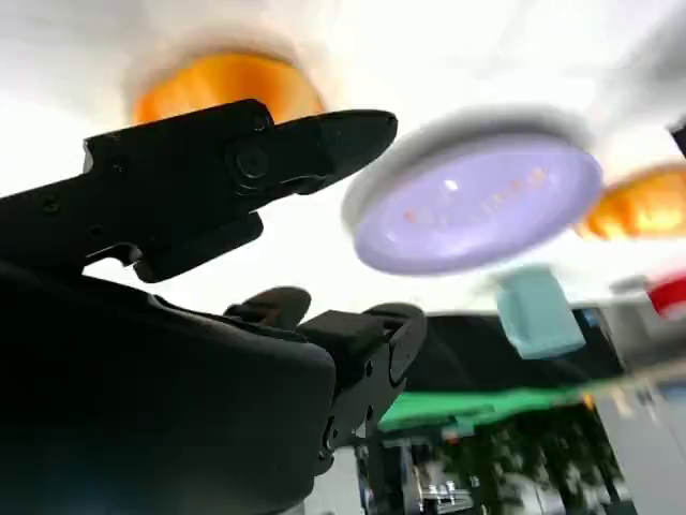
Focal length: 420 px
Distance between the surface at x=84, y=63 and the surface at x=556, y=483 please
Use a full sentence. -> The direct distance between the surface at x=84, y=63 and the surface at x=556, y=483 works out to 478.9 centimetres.
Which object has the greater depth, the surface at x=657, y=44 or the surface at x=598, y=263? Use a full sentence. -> Between the surface at x=657, y=44 and the surface at x=598, y=263, the object deeper in the scene is the surface at x=598, y=263.
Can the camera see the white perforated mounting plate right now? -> no
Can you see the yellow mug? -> no
